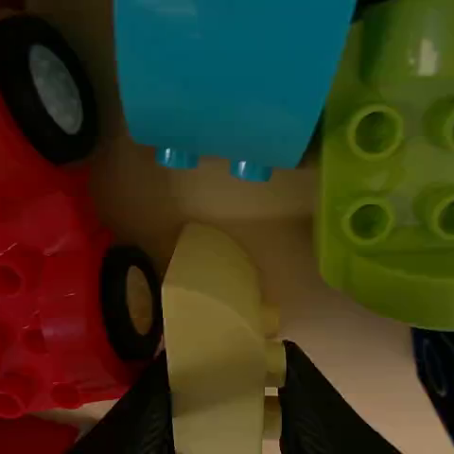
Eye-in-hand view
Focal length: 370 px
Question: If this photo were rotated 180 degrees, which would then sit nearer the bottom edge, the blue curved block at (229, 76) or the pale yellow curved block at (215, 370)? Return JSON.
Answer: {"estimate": "the blue curved block"}

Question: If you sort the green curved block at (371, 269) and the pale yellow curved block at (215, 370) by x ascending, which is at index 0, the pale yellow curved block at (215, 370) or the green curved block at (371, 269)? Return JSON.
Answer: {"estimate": "the pale yellow curved block"}

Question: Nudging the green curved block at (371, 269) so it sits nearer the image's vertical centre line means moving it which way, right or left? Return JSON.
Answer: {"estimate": "left"}

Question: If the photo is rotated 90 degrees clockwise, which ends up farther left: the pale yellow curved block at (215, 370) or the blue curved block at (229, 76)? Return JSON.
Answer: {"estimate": "the pale yellow curved block"}

